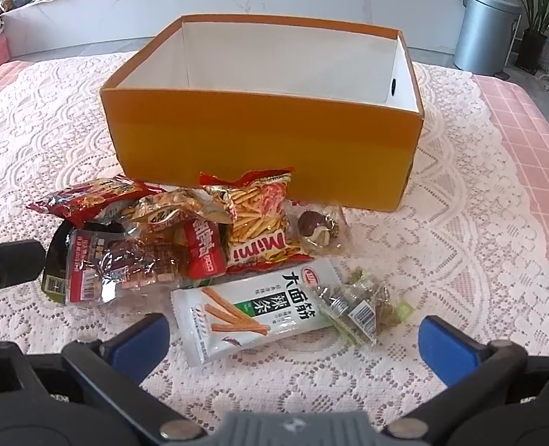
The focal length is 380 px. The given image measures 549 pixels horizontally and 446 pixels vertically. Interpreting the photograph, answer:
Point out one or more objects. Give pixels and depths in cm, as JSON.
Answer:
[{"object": "open orange box", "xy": [260, 142], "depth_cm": 33.7}, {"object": "red Mimi stick bag", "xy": [257, 219], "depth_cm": 30.4}, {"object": "TV bench", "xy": [250, 2], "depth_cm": 156.7}, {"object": "grey bin", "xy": [487, 28], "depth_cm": 130.4}, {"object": "white spicy-strip packet", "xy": [257, 310], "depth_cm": 28.9}]

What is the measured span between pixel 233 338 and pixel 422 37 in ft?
5.805

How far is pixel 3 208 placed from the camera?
383 millimetres

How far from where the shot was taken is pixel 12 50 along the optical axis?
1.724m

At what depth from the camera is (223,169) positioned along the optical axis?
0.368 metres

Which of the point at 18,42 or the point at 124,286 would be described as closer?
the point at 124,286

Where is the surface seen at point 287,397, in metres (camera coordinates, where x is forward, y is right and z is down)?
(0.254, 0.008, 0.123)

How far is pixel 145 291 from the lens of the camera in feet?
0.948

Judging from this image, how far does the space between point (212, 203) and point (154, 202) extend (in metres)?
0.052

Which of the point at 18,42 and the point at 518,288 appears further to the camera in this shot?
the point at 18,42

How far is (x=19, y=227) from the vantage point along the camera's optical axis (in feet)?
1.195

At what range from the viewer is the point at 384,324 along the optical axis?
0.287m

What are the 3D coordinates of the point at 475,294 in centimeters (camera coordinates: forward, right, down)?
(30.9, 17.9, 6.4)

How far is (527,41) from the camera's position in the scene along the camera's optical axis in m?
1.515

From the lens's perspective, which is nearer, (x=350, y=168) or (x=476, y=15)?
(x=350, y=168)

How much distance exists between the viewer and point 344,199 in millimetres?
369

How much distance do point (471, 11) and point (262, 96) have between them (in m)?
1.553

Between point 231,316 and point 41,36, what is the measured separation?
2.184 meters
